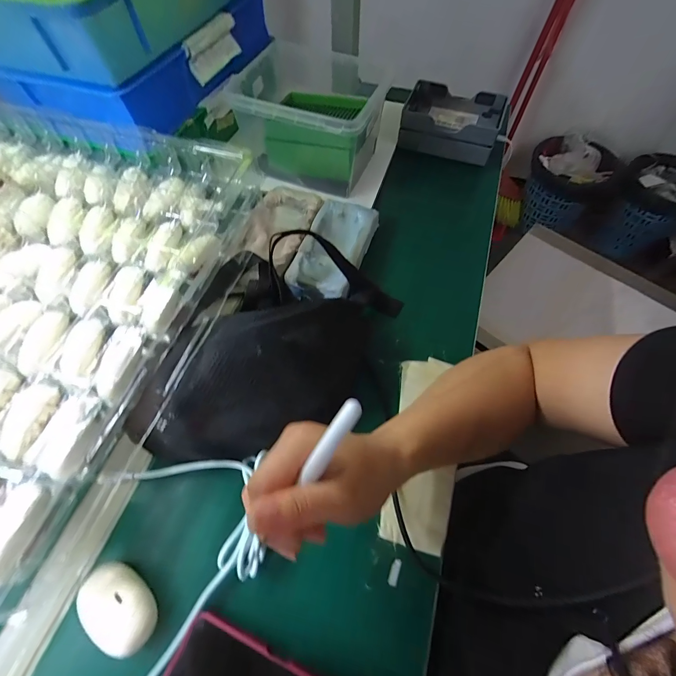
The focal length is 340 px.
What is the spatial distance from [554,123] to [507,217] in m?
0.405

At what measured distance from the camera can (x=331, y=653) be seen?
0.938ft

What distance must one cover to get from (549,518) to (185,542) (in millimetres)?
340

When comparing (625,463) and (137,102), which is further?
(137,102)

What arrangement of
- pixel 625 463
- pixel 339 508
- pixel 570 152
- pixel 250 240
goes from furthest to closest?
1. pixel 570 152
2. pixel 250 240
3. pixel 625 463
4. pixel 339 508

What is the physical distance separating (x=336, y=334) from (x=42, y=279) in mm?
319

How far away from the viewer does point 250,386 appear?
310 millimetres

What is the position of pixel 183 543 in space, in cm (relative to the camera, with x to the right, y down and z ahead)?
(-15.2, 20.2, 33.2)

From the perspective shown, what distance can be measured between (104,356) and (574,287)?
91.6cm

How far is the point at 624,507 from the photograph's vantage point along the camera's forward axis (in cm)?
27.8

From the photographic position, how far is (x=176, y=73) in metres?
0.449

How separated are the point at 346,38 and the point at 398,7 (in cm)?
33.1

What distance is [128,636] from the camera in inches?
10.30

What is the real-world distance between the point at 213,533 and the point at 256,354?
0.187 m

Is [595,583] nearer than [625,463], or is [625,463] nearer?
[595,583]

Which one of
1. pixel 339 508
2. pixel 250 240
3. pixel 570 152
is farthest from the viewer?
pixel 570 152

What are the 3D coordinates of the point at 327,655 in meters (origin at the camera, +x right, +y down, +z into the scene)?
(-0.009, 0.268, 0.285)

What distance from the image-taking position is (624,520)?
27.4 cm

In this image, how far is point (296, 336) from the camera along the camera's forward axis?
327mm

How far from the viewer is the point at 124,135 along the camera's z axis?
41.8cm

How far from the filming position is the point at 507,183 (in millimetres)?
1356

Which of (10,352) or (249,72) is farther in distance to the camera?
(249,72)

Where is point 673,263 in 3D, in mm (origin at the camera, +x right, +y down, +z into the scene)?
(1134, -253, 1141)
